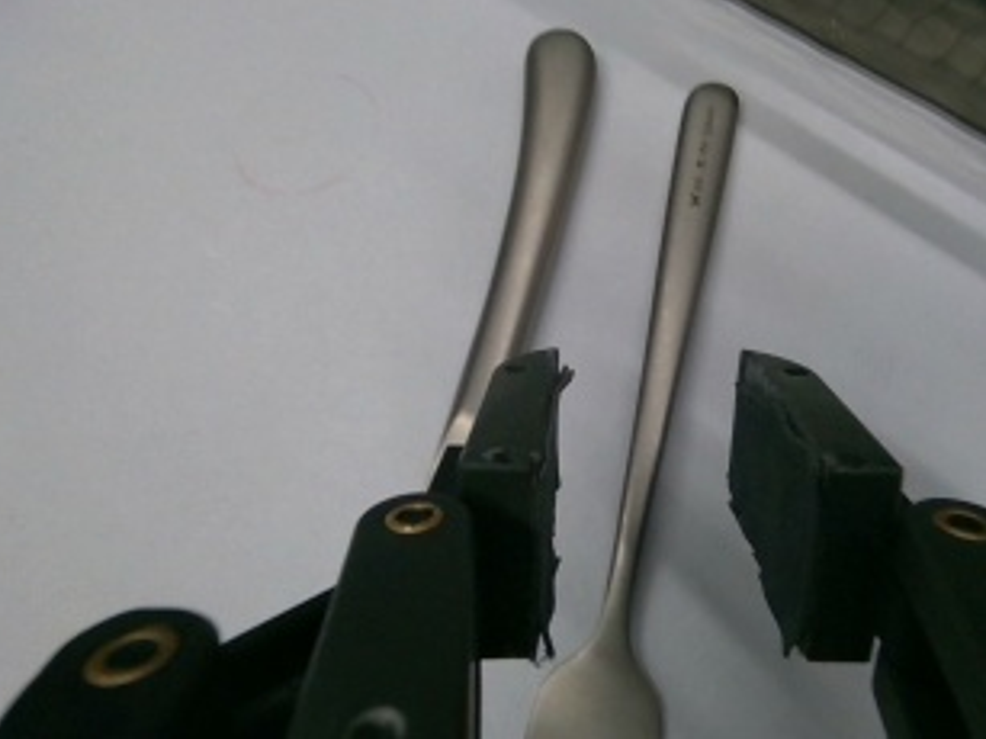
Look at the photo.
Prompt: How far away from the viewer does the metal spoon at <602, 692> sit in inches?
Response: About 4.8 inches

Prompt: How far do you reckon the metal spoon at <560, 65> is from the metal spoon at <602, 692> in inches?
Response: About 5.6 inches

